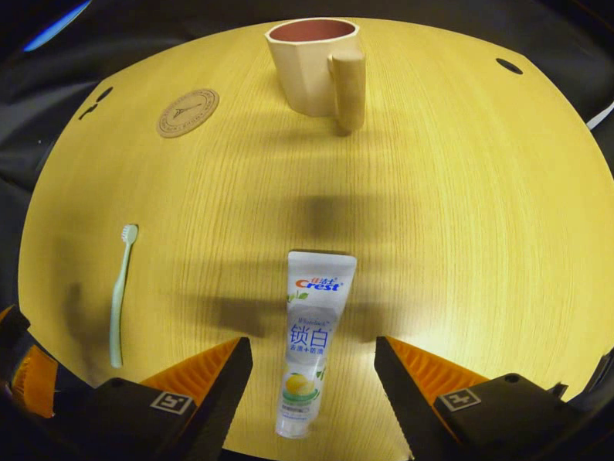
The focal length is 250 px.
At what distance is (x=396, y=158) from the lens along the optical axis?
202 millimetres

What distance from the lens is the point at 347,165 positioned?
0.680ft

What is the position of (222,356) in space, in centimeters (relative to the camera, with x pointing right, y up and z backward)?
(-4.7, -7.8, -11.5)

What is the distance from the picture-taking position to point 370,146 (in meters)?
0.210

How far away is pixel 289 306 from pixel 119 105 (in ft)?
1.685

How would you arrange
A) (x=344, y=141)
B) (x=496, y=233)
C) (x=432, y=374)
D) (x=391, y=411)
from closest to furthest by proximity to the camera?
(x=432, y=374), (x=391, y=411), (x=496, y=233), (x=344, y=141)

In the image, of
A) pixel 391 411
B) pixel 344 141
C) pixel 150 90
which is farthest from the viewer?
pixel 150 90

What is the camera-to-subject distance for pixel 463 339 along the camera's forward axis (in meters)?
0.150

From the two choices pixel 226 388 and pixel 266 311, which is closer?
pixel 226 388

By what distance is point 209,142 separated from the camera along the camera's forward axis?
9.36 inches

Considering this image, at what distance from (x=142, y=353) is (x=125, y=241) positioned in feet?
0.437

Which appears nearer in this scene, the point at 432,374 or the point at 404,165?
the point at 432,374

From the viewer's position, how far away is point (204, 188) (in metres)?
0.221

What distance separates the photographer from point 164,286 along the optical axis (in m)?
0.199

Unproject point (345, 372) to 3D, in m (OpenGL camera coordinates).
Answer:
(0.029, -0.122, -0.159)

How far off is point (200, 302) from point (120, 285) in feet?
0.340

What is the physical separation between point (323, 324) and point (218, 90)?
330mm

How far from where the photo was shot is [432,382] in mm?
81

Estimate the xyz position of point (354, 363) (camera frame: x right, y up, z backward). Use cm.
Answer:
(3.5, -11.3, -16.0)

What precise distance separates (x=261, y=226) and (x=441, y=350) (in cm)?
18.5

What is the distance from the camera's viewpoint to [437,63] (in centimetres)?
24.2

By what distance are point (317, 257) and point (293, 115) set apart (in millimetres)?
167

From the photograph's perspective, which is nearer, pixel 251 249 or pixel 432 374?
pixel 432 374
